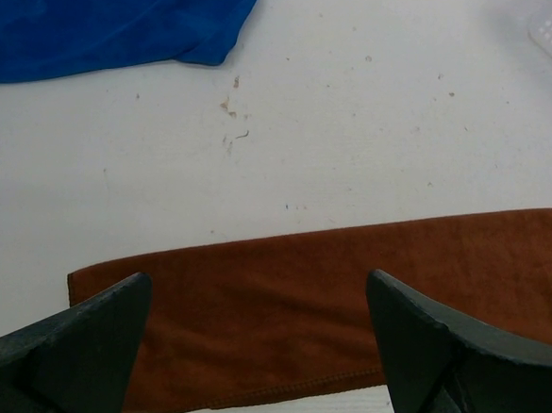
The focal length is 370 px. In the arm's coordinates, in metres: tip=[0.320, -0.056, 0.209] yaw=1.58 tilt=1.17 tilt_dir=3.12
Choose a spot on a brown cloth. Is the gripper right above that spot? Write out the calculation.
Brown cloth: at (259, 321)
Spot straight below the gripper: (250, 310)
Offset right in the image ≈ 0.009 m
Offset up in the image ≈ -0.009 m
Image right, in the arm's axes = (cos(yaw), sin(yaw)) = (cos(1.58), sin(1.58)) = (-0.009, 1.000)
Image up, in the arm's axes = (-sin(yaw), cos(yaw)) = (-1.000, -0.009)
Move = offset right × image right + offset up × image up = 0.009 × (-0.009, 1.000) + (-0.009) × (-1.000, -0.009) = (0.009, 0.009) m
Target = tip + move = (0.320, -0.056) + (0.009, 0.009) = (0.329, -0.047) m
Length of the move = √(0.009² + 0.009²) = 0.013 m
Lined up (within 0.02 m)? 0.013 < 0.02, so yes
